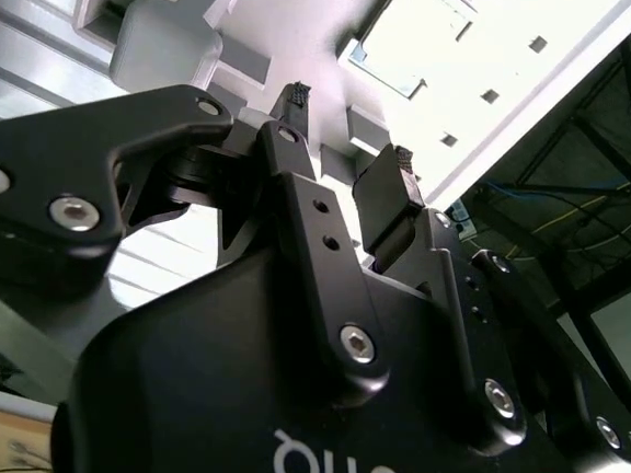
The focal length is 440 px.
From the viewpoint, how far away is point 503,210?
1392 millimetres

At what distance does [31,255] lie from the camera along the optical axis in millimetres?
61

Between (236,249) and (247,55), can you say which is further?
(247,55)

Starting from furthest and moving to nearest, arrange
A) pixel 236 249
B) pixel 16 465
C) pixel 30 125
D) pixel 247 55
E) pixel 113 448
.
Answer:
pixel 16 465
pixel 247 55
pixel 236 249
pixel 30 125
pixel 113 448

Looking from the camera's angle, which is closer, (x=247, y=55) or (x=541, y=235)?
(x=247, y=55)

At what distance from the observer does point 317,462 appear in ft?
0.20

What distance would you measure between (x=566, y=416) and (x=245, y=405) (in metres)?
0.07

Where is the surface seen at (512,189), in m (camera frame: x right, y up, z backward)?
(0.579, 0.137, -1.285)

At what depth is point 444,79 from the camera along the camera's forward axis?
286mm

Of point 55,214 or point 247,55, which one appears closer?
point 55,214

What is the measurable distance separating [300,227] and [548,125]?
1.32m

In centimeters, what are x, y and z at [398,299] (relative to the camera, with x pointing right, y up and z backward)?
(1.8, -1.4, -9.5)

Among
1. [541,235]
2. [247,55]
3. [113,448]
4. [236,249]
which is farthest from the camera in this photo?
[541,235]

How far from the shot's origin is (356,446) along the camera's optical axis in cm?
6.5

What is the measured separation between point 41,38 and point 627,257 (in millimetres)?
1806

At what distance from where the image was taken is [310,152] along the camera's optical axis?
315 millimetres

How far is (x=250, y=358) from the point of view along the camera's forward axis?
0.222 feet

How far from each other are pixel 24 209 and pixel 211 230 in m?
0.31

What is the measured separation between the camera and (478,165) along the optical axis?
0.33 metres

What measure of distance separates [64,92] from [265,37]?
0.502ft

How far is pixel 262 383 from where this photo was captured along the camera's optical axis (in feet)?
0.21

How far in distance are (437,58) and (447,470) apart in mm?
249

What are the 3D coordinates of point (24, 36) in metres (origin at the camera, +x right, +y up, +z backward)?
(-0.187, 0.128, -0.272)
